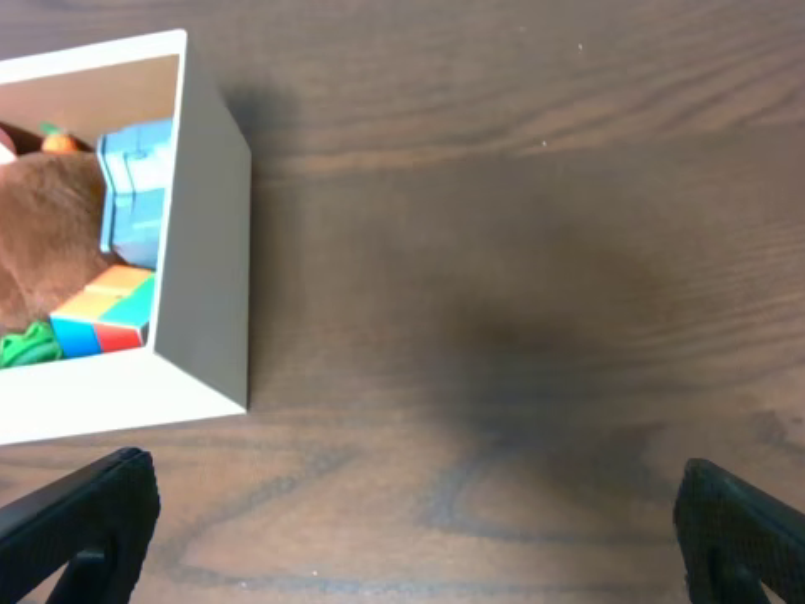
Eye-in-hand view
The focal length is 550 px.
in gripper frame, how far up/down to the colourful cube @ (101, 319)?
down 4 centimetres
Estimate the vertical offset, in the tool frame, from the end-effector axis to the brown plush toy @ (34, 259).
down 2 centimetres
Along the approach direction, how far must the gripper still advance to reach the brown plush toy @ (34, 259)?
18 centimetres
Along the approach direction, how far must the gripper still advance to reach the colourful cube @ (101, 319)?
15 centimetres
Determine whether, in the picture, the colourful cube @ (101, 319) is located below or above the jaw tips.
above
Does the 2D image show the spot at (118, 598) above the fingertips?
no
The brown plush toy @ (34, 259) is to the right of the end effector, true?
no
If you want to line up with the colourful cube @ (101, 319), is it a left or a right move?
left
